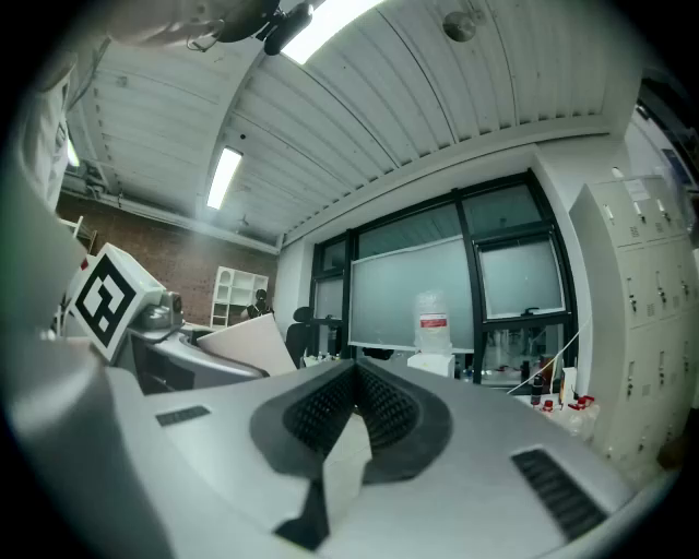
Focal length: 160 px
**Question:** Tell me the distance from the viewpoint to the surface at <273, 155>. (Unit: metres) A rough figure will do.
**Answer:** 1.6 m

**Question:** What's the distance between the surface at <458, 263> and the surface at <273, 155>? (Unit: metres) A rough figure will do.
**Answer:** 2.4 m

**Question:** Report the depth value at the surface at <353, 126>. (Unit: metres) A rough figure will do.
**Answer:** 1.3 m

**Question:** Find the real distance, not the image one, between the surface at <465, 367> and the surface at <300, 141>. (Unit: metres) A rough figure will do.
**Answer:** 3.0 m

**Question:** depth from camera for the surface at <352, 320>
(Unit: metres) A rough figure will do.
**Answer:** 2.3 m

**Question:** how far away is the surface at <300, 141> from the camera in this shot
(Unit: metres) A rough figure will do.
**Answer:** 1.4 m

